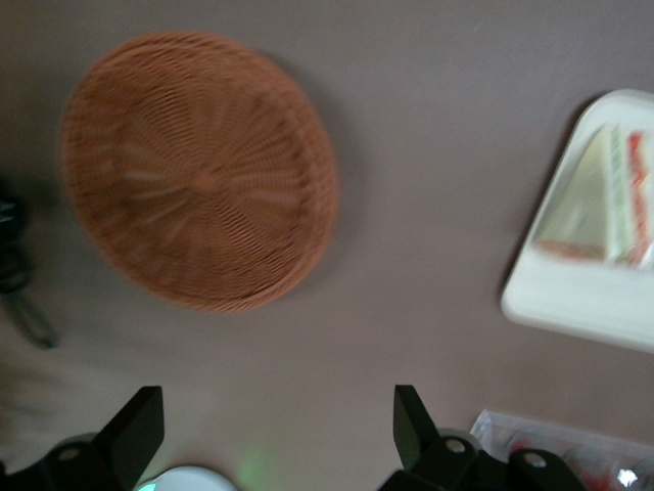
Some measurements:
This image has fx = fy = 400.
Pixel <409, 389> is how far from the camera? Round it. Tell me briefly.
Answer: 0.14 meters, roughly.
Pixel <506, 351> is how far from the camera? Round it. Tell me briefly.
Answer: 0.51 meters, roughly.
Pixel <635, 433> is how far from the camera? Round it. Tell me briefly.
Answer: 0.54 meters, roughly.
Pixel <322, 476> is how far from the camera? Round it. Tell me briefly.
Answer: 0.64 meters, roughly.
